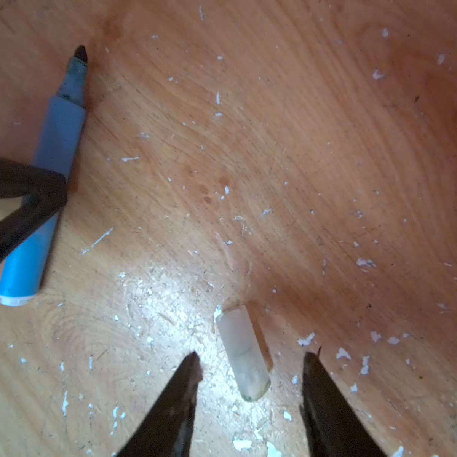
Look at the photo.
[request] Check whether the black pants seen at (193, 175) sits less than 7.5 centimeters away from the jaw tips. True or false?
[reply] I can't tell, because I don't see any black pants.
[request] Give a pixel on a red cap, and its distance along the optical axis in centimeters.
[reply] I don't see any red cap in this image.
[request] If the jaws kept going straight ahead, would they pass within 1.2 centimeters of the translucent pen cap seen at (244, 354)? True or false?
[reply] False
